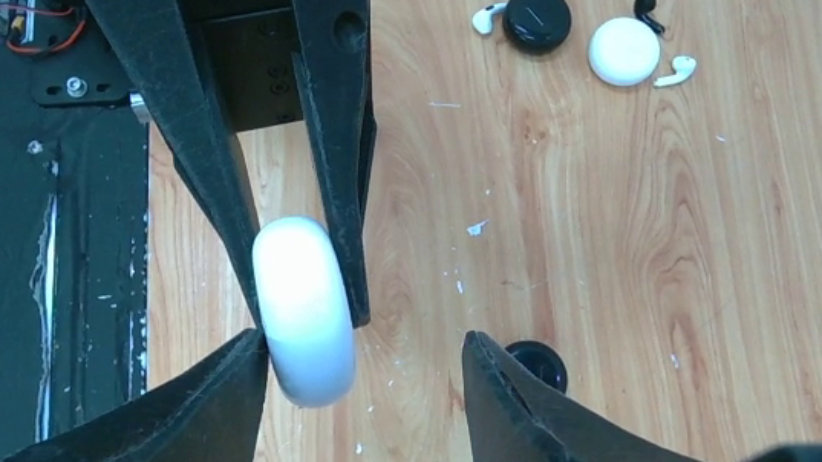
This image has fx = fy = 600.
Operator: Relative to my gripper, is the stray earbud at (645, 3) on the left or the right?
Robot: Right.
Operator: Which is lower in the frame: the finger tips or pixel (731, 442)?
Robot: Pixel (731, 442).
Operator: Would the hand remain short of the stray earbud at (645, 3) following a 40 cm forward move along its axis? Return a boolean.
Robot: False
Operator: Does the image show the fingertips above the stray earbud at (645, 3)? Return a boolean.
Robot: False.
